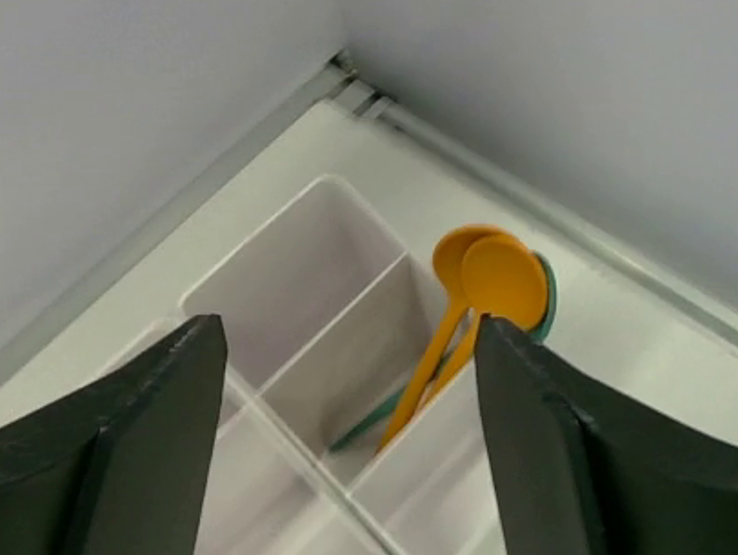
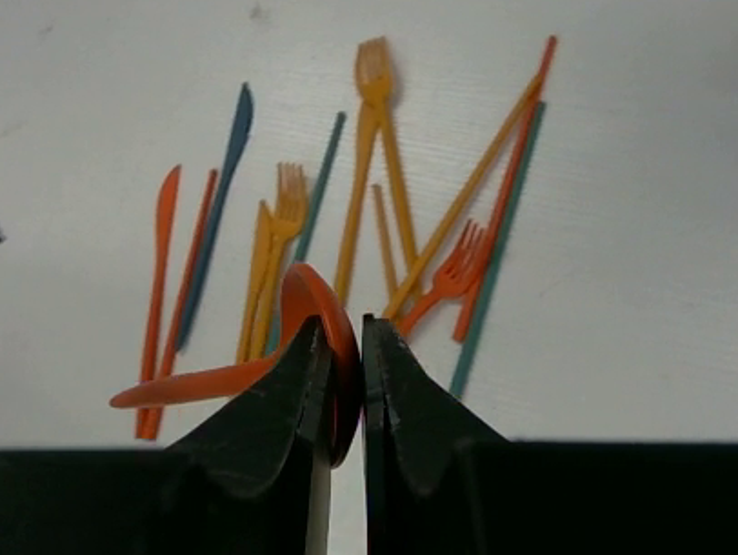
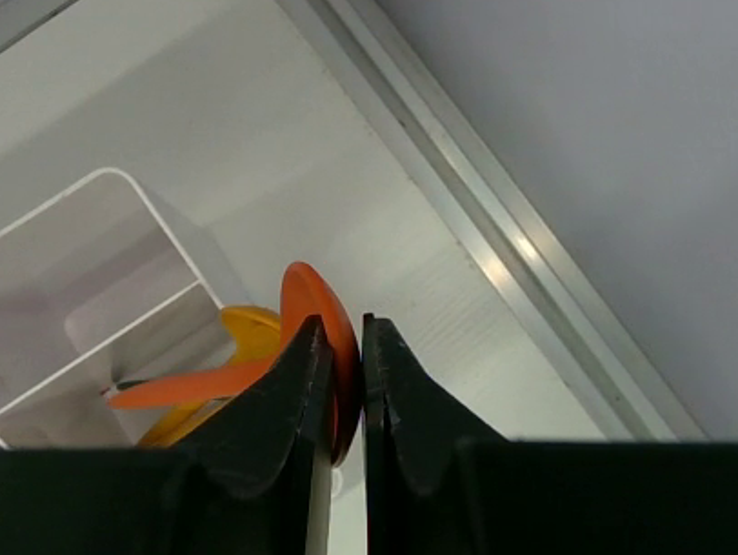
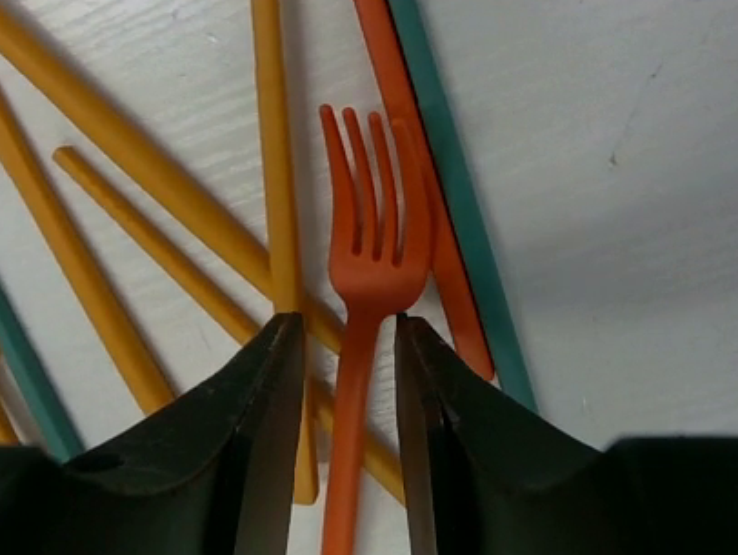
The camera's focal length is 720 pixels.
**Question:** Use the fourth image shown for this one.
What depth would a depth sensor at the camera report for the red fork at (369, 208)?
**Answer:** 147 millimetres

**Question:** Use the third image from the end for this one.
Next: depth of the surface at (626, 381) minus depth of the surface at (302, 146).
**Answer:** -78 millimetres

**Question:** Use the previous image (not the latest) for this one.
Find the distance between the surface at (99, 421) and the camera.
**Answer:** 332 millimetres

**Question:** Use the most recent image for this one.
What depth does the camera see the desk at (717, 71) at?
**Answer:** 132 millimetres

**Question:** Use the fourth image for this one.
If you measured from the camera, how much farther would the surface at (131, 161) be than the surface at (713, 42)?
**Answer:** 24 millimetres

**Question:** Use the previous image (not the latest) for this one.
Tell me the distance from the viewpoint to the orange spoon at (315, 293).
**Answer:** 143 millimetres

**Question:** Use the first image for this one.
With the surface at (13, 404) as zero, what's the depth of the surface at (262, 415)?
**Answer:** -136 millimetres

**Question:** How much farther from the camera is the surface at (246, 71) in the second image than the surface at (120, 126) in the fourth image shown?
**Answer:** 333 millimetres

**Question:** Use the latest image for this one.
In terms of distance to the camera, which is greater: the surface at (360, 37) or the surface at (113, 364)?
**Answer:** The surface at (113, 364)

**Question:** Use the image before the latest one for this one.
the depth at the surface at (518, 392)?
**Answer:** 372 millimetres

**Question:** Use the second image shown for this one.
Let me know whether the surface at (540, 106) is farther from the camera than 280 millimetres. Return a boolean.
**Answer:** True

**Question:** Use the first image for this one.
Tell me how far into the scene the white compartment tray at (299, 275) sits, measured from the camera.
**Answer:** 361 millimetres

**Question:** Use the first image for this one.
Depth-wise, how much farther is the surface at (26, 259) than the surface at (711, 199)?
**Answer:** 59 millimetres

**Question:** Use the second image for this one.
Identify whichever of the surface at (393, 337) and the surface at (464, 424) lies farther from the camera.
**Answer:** The surface at (393, 337)

